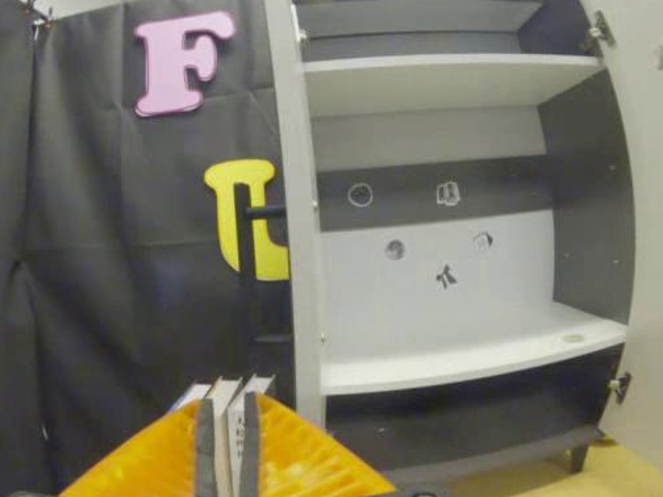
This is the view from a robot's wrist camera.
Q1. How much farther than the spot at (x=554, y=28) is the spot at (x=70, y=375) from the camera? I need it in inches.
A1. 13.7

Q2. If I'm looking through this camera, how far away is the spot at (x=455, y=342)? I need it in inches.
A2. 28.6

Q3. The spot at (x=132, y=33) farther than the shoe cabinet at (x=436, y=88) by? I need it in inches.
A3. 11.9

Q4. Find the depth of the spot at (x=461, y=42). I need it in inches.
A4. 32.0

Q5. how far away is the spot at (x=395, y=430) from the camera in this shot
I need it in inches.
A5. 31.2

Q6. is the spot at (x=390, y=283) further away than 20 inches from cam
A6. Yes.

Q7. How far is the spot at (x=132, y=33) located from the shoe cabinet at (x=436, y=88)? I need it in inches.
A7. 35.2

